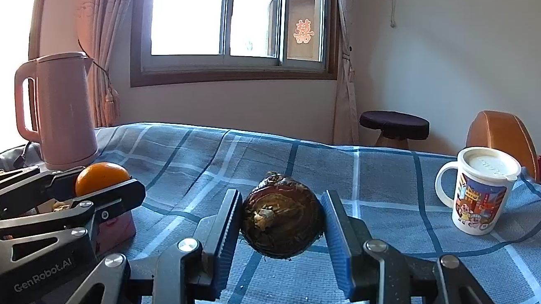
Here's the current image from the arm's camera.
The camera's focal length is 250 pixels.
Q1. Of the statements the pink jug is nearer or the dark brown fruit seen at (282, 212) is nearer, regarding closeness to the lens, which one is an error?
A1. The pink jug is nearer

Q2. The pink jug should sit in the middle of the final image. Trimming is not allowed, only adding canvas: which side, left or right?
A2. Left

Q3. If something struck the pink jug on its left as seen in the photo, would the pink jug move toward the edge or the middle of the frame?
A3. The middle

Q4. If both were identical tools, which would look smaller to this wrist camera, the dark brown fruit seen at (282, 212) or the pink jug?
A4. The pink jug

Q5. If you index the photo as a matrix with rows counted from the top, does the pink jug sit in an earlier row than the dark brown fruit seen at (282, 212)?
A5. Yes

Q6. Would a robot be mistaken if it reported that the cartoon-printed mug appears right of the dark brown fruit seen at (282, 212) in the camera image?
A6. No

